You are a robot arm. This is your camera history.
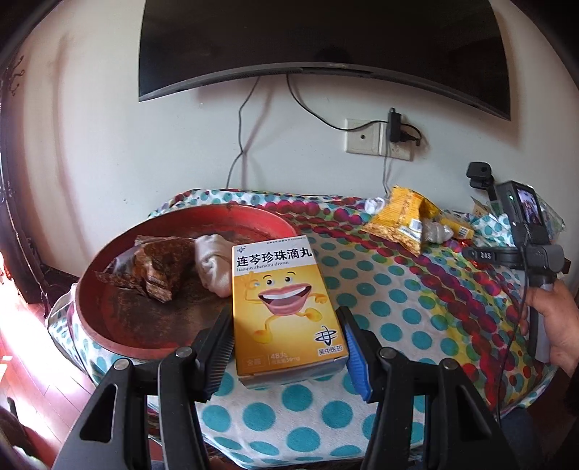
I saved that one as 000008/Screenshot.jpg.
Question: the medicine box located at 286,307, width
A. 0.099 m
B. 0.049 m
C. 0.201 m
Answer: B

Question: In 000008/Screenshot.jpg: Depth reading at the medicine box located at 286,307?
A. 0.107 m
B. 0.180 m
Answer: A

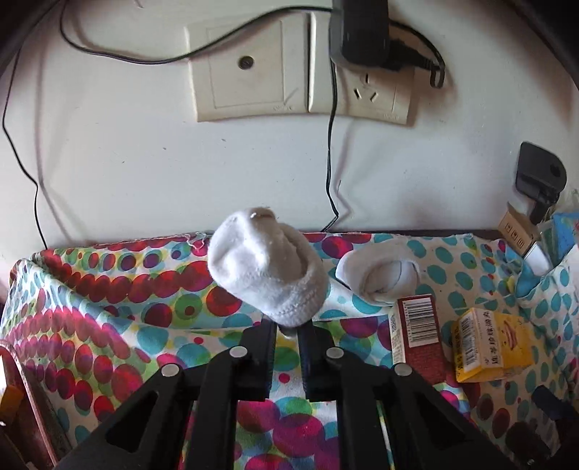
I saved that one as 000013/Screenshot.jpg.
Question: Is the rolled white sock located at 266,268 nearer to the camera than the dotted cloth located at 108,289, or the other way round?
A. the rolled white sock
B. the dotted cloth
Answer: A

